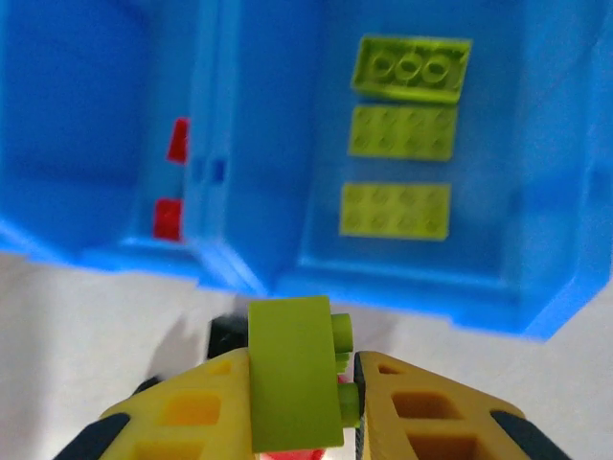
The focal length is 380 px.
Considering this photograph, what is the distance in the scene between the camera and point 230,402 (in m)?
0.068

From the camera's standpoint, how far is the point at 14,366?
1.216 ft

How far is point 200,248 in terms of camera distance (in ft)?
0.580

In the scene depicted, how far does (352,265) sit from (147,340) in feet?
0.623

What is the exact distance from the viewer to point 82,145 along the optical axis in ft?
0.862

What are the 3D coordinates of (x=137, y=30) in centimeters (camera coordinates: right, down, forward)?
(-13.2, -16.2, 30.0)

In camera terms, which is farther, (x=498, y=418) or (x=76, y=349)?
(x=76, y=349)

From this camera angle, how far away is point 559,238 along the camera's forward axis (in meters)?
0.142

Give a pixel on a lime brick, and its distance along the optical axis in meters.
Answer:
(287, 354), 0.084 meters

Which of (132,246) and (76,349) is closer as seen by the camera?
(132,246)

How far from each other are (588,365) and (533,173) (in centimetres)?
11.9

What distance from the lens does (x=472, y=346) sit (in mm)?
235

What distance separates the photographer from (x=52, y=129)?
24.2 centimetres

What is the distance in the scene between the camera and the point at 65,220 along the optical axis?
253 millimetres

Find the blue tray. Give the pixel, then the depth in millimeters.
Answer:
(268, 144), 200 millimeters

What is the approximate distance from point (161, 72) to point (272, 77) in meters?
0.158

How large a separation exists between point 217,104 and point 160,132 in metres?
0.164

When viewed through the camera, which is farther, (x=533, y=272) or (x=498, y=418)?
(x=533, y=272)

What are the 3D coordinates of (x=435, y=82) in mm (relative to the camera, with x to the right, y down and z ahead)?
(79, -88, 221)
